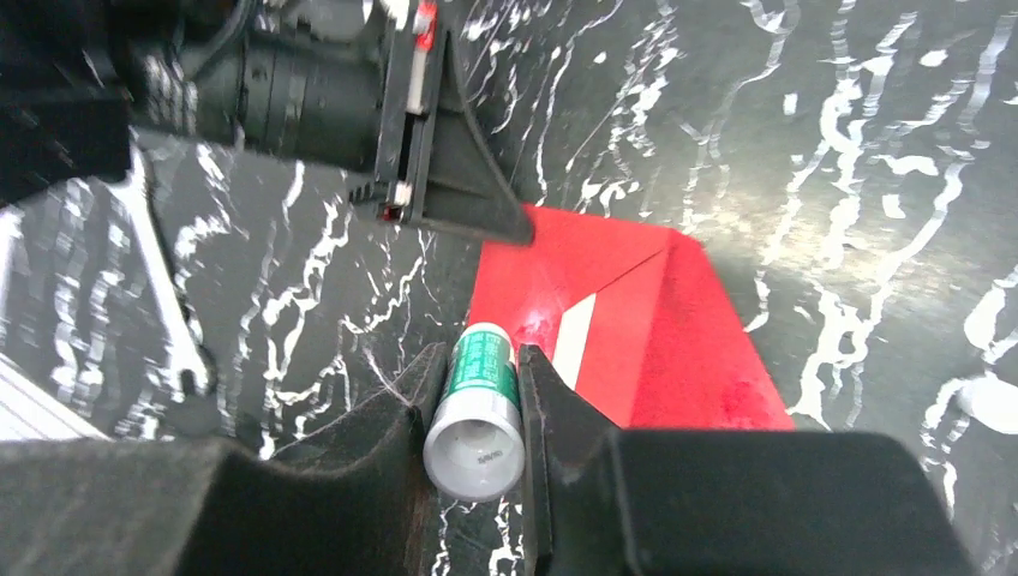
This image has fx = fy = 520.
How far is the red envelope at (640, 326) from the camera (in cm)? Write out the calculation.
True size: about 16.0 cm
Edges: (473, 299), (751, 344)
Apparent size = sqrt((751 - 473)^2 + (344 - 299)^2) = 282 px
Depth = focal length * true size / apparent size = 520 * 16.0 / 282 = 29.5 cm
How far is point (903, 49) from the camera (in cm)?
23.9
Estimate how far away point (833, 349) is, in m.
0.258
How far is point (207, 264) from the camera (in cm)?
41.9
